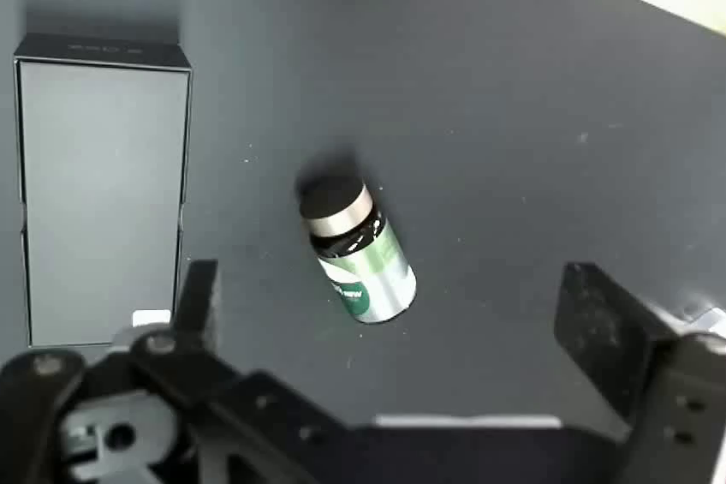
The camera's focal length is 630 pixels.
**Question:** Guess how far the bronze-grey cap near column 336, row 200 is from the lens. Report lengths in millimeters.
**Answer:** about 489 millimeters

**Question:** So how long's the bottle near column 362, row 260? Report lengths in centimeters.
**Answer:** about 12.8 centimeters

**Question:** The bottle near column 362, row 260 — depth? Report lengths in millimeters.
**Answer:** about 494 millimeters

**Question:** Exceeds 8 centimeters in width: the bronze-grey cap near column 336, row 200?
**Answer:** no

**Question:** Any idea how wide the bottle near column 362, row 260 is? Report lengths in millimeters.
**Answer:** about 64 millimeters

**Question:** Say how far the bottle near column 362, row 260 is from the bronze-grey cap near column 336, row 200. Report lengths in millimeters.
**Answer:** about 52 millimeters

